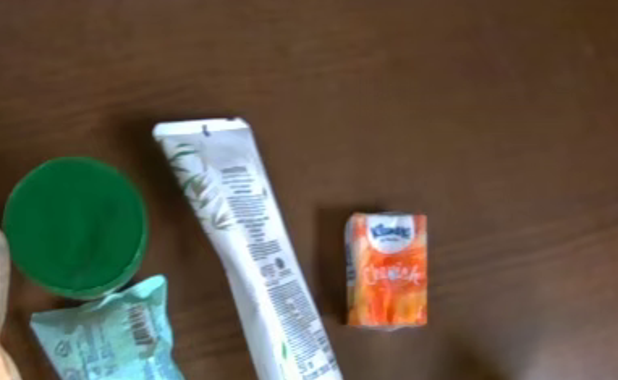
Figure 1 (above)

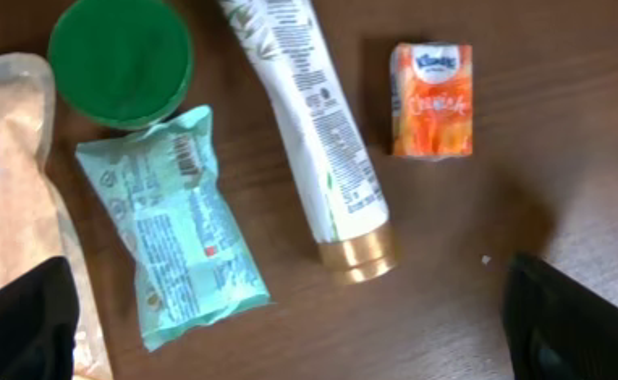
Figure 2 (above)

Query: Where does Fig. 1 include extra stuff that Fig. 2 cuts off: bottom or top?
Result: top
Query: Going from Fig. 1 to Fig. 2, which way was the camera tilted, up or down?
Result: down
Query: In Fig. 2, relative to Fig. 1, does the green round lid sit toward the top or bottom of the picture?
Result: top
